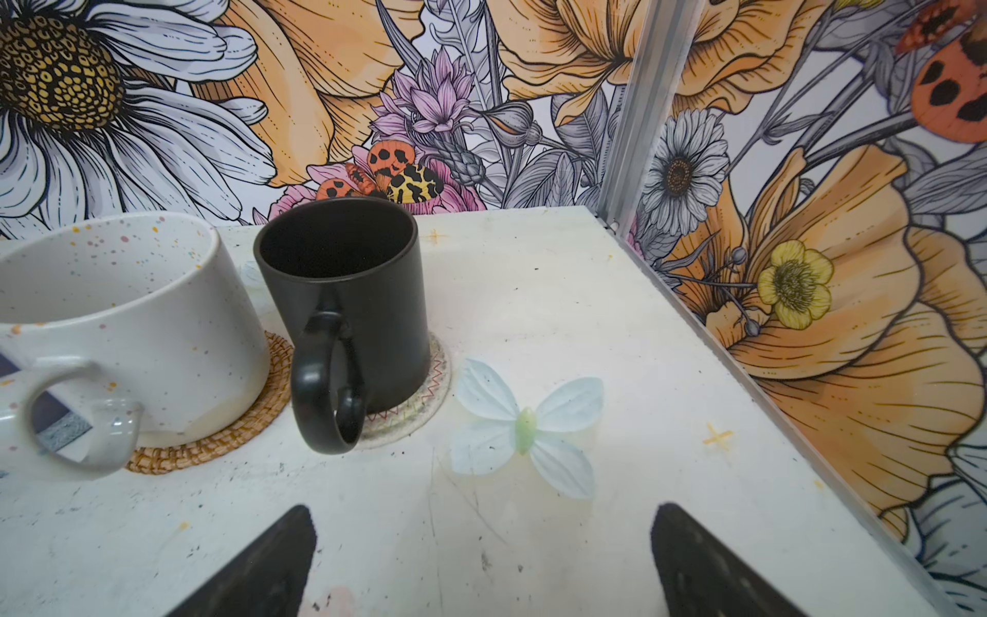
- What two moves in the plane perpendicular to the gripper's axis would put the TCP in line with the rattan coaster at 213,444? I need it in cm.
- left: 16 cm, down: 6 cm
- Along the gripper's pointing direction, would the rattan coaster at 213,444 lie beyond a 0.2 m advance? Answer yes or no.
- no
